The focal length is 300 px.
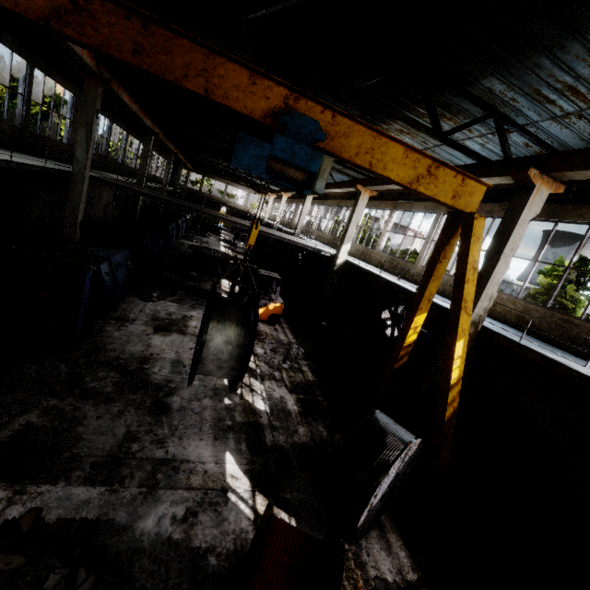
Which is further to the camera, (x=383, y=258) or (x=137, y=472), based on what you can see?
(x=383, y=258)

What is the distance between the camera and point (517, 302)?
9.58 m

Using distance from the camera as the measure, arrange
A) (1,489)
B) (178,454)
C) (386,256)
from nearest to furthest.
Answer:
(1,489) → (178,454) → (386,256)

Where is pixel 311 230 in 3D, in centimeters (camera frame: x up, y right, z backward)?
(686, 170, -3112)

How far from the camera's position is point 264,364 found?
10477 mm

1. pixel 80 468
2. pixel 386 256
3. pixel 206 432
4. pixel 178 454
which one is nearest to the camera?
pixel 80 468

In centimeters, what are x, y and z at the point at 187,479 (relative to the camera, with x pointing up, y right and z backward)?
(-339, -197, -542)

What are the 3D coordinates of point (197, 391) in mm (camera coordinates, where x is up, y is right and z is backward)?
(-2581, -2605, -7902)

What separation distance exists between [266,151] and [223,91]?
115cm

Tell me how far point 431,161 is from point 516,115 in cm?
438

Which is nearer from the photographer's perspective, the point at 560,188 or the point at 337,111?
the point at 337,111

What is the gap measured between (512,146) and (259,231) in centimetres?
1130

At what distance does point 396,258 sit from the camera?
16.1 metres

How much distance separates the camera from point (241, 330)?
17.9 ft

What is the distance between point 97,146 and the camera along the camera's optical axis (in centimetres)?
4181

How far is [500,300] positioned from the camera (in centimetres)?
1015

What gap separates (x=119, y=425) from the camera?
19.9 ft

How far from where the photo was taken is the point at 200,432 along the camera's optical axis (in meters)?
6.57

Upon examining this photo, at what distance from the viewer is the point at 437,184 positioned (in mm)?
6191

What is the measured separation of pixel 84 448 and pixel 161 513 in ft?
6.32

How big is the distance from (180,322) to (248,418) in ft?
18.3

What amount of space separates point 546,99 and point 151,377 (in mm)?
11959
